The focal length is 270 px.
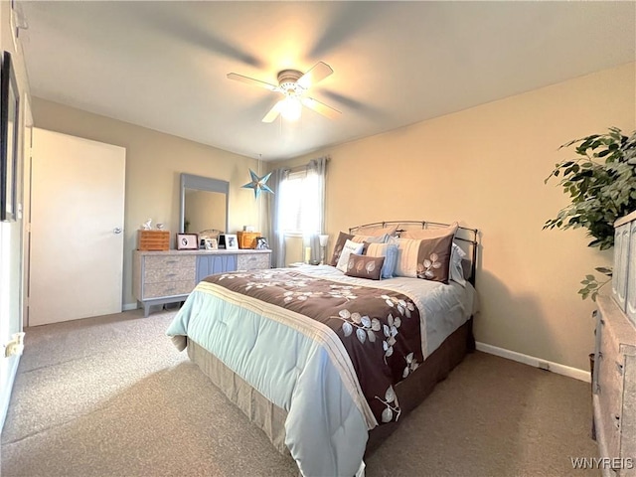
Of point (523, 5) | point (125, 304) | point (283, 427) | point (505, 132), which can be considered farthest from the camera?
point (125, 304)

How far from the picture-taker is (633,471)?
88 centimetres

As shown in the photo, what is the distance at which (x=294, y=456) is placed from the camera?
1.07m

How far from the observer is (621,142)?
174cm

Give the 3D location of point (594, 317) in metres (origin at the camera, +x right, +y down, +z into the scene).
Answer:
(2.14, 0.61, 2.06)

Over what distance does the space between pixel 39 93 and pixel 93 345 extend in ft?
9.03

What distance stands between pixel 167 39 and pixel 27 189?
230cm

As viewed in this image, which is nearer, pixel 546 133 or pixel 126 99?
pixel 546 133

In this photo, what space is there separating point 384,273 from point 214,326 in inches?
61.4

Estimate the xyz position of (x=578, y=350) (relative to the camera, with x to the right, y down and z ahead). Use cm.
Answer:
(219, 94, 223)

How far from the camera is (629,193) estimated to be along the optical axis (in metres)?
1.45

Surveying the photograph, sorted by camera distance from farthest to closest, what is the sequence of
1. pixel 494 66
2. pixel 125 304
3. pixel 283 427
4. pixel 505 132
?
pixel 125 304
pixel 505 132
pixel 494 66
pixel 283 427

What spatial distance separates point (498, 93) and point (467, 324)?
7.41 feet

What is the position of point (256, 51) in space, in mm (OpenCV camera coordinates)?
(-471, -1443, 2051)

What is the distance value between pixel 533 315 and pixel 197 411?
288 centimetres

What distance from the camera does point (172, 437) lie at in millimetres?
1448

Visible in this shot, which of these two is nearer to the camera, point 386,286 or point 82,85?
point 386,286

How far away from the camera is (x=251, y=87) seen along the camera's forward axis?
2566 millimetres

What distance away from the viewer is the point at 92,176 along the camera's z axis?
10.7ft

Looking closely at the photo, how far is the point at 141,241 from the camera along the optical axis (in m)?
3.55

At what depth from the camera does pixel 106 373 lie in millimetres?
2066

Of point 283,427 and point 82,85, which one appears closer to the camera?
point 283,427

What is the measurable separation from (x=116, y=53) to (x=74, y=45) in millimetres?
288
